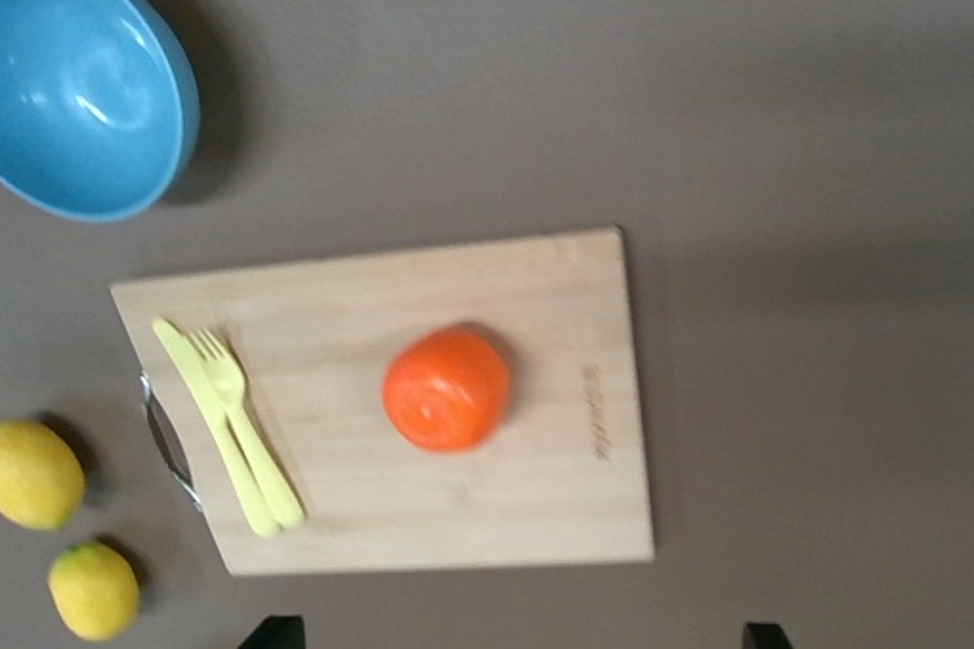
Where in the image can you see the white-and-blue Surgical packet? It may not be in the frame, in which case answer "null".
null
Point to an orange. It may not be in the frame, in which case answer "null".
x=449, y=390
